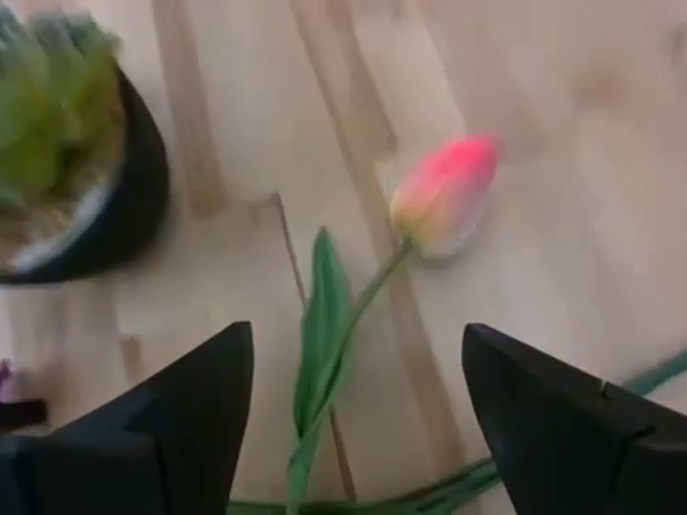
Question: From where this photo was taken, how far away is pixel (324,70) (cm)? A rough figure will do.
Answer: It's 22 cm away.

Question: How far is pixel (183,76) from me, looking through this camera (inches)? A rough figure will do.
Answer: 9 in from the camera.

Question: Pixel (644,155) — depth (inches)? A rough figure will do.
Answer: Its depth is about 8 in.

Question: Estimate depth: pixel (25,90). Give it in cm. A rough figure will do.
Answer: 15 cm or so.

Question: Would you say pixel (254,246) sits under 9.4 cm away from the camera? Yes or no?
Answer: No

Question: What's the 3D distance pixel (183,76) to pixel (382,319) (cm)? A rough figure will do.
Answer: Looks like 16 cm.

